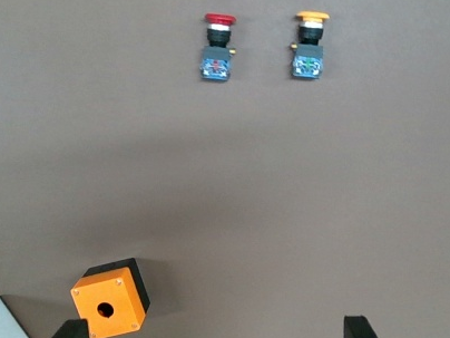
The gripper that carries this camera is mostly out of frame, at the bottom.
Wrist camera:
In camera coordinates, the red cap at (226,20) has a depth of 51.0 centimetres.
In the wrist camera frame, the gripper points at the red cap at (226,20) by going up.
